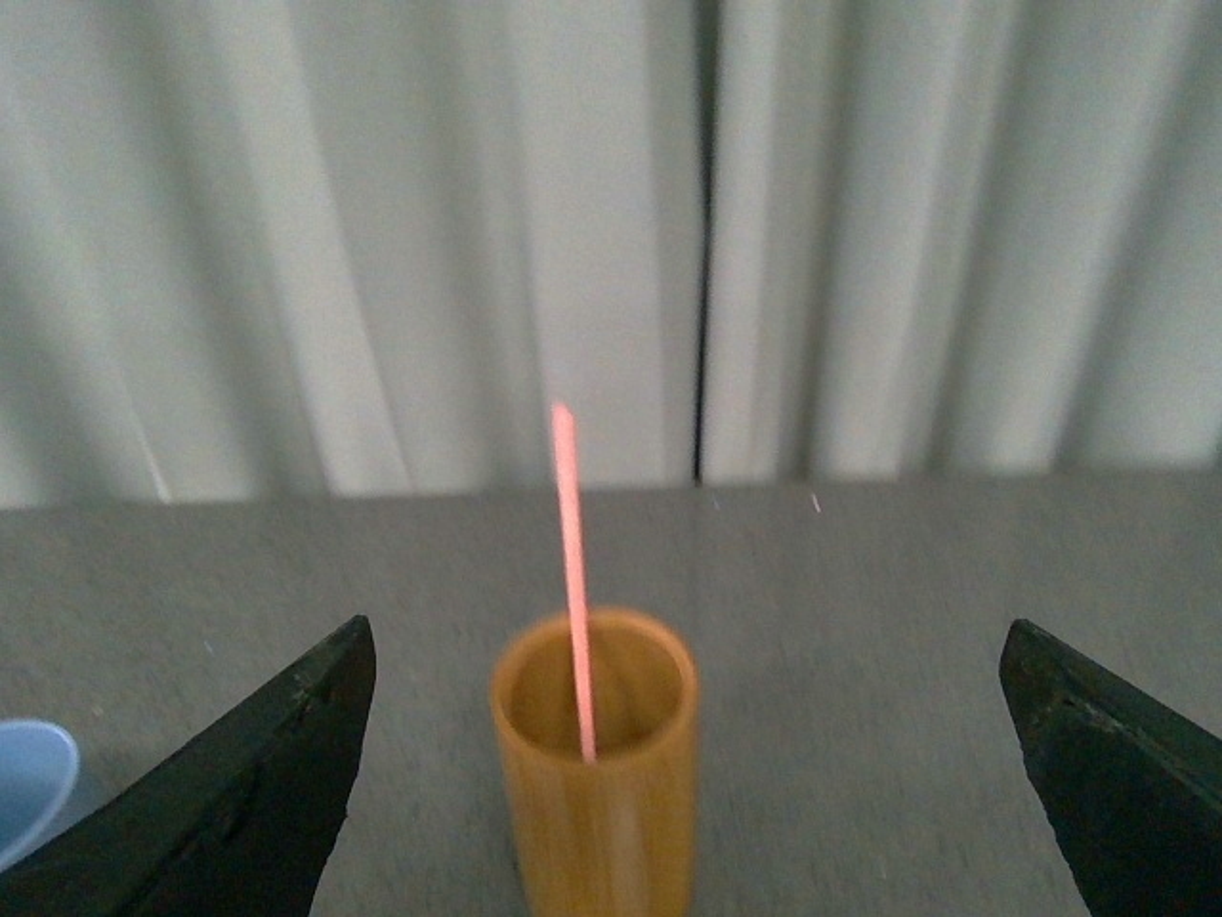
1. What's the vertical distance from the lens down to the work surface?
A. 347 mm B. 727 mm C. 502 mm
A. 347 mm
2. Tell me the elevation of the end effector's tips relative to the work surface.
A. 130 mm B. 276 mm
B. 276 mm
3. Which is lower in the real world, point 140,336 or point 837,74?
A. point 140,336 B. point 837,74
A. point 140,336
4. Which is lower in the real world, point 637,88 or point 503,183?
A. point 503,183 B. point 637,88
A. point 503,183
